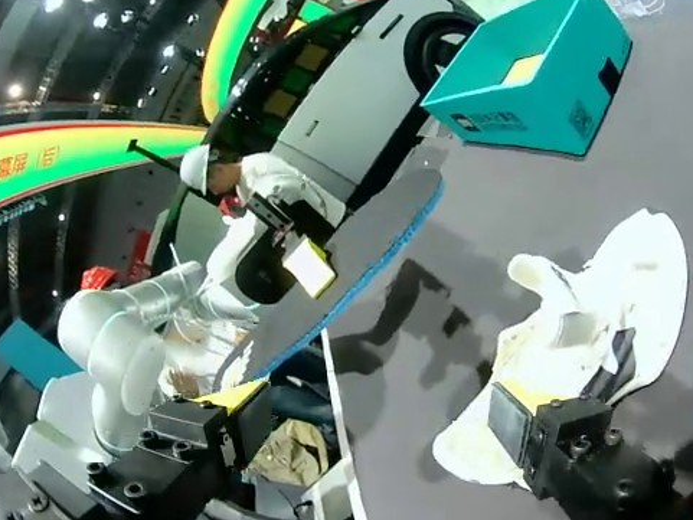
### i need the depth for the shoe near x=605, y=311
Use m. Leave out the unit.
0.143

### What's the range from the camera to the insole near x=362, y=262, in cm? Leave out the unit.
18.1

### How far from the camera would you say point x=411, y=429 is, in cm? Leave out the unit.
38.4

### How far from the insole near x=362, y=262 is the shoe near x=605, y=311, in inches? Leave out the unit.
6.5

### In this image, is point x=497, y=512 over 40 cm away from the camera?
no

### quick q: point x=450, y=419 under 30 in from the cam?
yes

